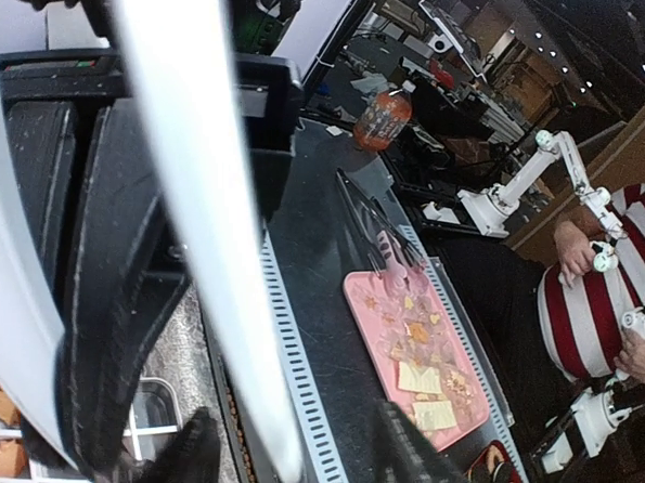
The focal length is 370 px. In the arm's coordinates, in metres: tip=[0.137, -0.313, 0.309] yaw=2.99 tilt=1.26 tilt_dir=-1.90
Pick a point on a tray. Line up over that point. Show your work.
Tray: pixel (154, 420)
Where the gripper would land: (147, 480)
Offset right in the image ≈ -0.004 m
Offset up in the image ≈ 0.059 m
Image right, in the arm's axes = (cos(yaw), sin(yaw)) = (cos(2.99), sin(2.99)) = (-0.989, 0.151)
Image up, in the arm's axes = (-sin(yaw), cos(yaw)) = (-0.151, -0.989)
Move = offset right × image right + offset up × image up = -0.004 × (-0.989, 0.151) + 0.059 × (-0.151, -0.989) = (-0.005, -0.059) m
Target = tip + move = (0.137, -0.313) + (-0.005, -0.059) = (0.132, -0.372) m
Length of the move = √((-0.005)² + (-0.059)²) = 0.059 m
Lined up to begin with (within 0.02 m)? 0.059 ≥ 0.02, so no
